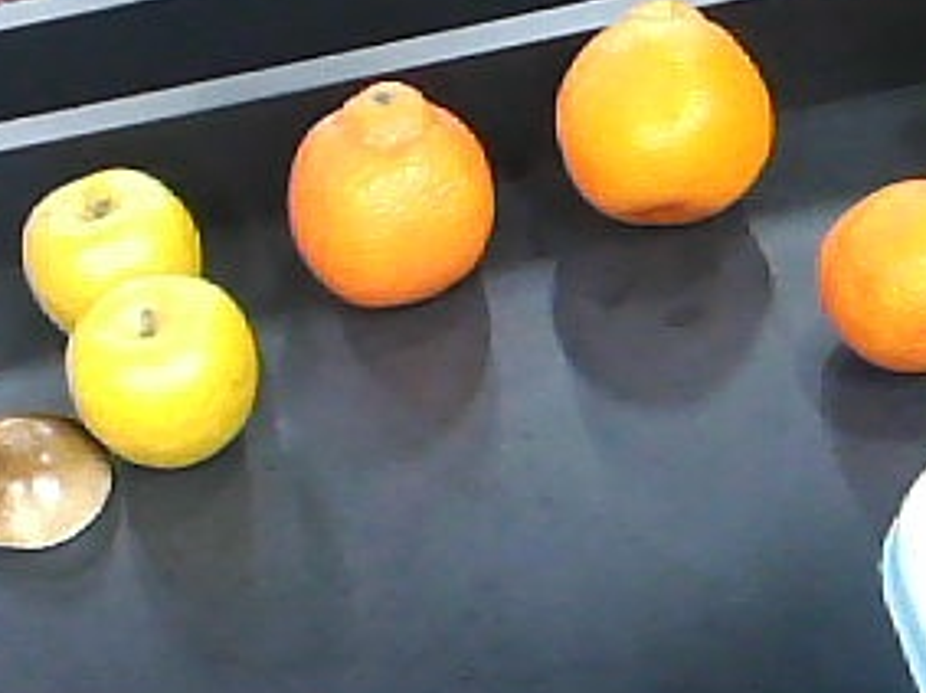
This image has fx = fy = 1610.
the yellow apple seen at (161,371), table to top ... 6 centimetres
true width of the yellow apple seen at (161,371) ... 8 centimetres
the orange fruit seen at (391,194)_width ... 9 centimetres
